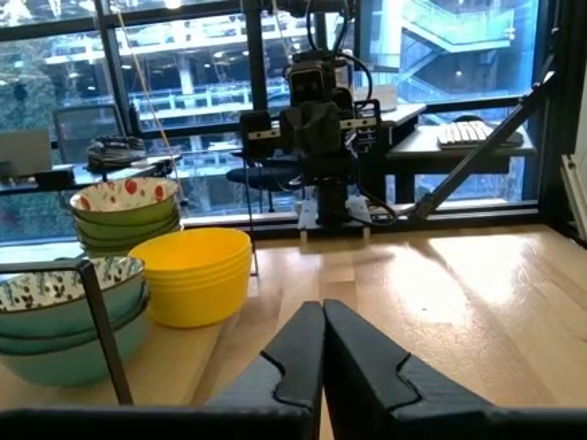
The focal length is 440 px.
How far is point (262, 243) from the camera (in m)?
0.769
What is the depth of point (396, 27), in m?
3.006
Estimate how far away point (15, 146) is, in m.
2.236
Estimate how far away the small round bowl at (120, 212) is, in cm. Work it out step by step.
Actual size ≈ 11.2 cm
Edges: (70, 202), (175, 202)
Apparent size = 175 - 70 = 105 px
Distance from the camera = focal length * actual size / apparent size = 440 * 11.2 / 105 = 46.9 cm
